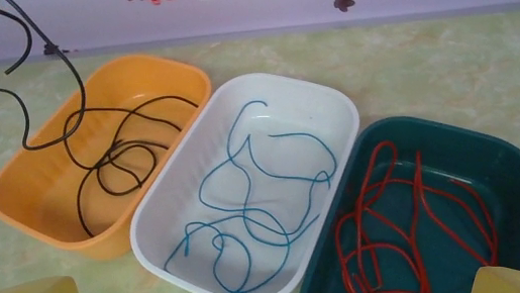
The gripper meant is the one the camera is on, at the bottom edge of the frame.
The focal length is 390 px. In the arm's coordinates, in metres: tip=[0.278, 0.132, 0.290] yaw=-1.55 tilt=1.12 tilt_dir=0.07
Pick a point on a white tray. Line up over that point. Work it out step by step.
White tray: pixel (169, 174)
Where the gripper would land: below the image
Error right in the image ≈ -0.126 m
Error up in the image ≈ 0.190 m
Image right, in the arm's axes = (cos(yaw), sin(yaw)) = (cos(-1.55), sin(-1.55)) = (0.021, -1.000)
Image up, in the arm's axes = (-sin(yaw), cos(yaw)) = (1.000, 0.021)
Move = error right * image right + error up * image up = -0.126 * (0.021, -1.000) + 0.190 * (1.000, 0.021) = (0.187, 0.130) m
Target = tip + move = (0.278, 0.132) + (0.187, 0.130) = (0.465, 0.262) m
Length of the move = sqrt(0.187^2 + 0.130^2) = 0.228 m
Lined up already (within 0.02 m)? 0.228 >= 0.02, so no
